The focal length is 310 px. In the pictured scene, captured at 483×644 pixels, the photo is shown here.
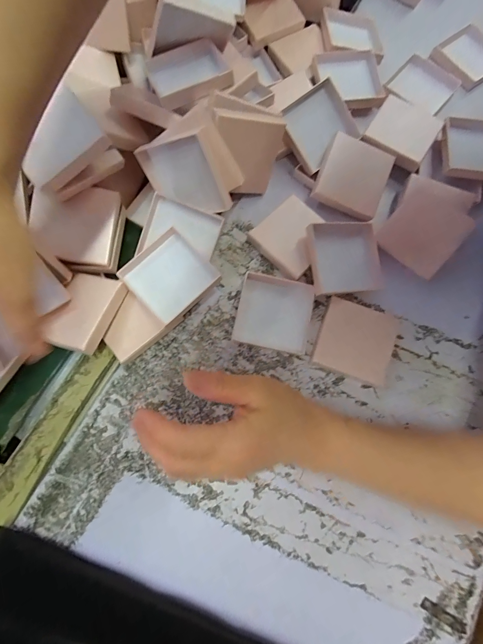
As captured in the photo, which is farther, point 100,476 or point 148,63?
point 148,63

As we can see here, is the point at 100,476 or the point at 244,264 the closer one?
the point at 100,476

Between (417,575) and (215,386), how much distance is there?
265mm

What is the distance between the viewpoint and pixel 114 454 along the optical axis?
0.950ft

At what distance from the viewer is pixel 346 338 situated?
1.034 ft

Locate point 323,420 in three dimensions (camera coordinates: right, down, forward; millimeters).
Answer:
(59, 71, 220)

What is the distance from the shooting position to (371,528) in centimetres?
28.4

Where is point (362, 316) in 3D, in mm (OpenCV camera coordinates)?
(126, -6, 321)

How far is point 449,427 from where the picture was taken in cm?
30.7

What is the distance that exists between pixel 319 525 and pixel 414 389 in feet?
0.534

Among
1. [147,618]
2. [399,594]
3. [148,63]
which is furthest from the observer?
[148,63]

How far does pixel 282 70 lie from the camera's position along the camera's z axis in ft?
1.415

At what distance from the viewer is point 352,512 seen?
11.24 inches

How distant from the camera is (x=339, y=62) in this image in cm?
39.6

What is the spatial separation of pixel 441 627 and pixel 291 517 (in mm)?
154

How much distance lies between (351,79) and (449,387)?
40.5 cm

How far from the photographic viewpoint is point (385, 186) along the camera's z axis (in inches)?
14.09

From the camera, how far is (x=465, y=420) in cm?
30.8

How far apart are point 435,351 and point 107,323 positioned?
33.7 cm

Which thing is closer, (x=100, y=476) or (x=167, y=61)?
(x=100, y=476)

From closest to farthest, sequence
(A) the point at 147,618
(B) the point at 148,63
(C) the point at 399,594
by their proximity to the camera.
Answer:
(A) the point at 147,618 < (C) the point at 399,594 < (B) the point at 148,63

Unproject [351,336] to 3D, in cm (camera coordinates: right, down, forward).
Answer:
(11.3, 1.5, 31.6)

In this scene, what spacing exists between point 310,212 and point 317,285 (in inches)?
3.35
